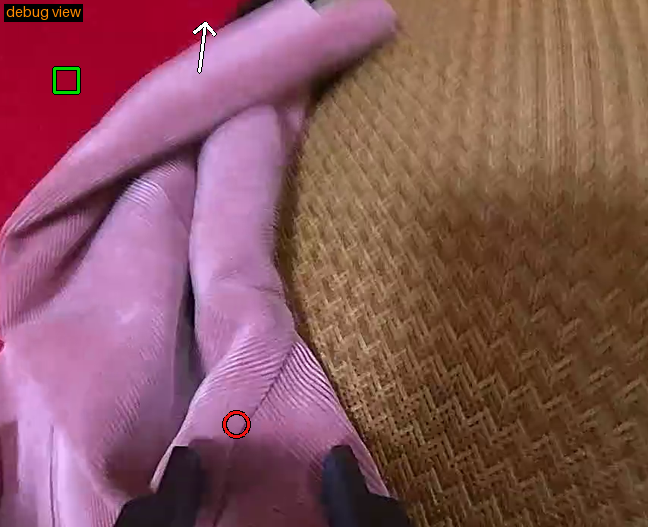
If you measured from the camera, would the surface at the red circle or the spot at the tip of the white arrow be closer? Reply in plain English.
Should be the surface at the red circle.

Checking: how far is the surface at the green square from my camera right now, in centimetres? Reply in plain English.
Looks like 35 centimetres.

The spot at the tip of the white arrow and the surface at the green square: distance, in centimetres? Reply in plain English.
About 14 centimetres.

